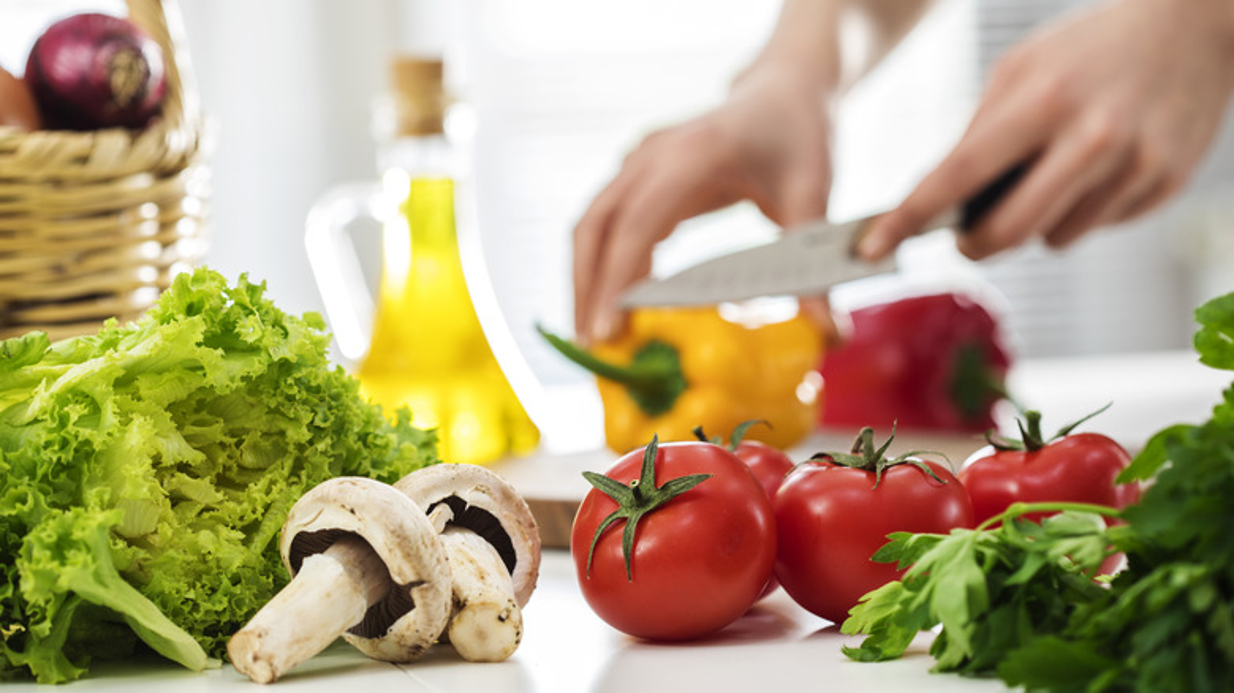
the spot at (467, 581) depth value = 25 in
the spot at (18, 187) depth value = 30 in
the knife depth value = 35 in
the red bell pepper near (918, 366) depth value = 44 in
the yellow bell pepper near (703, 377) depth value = 38 in
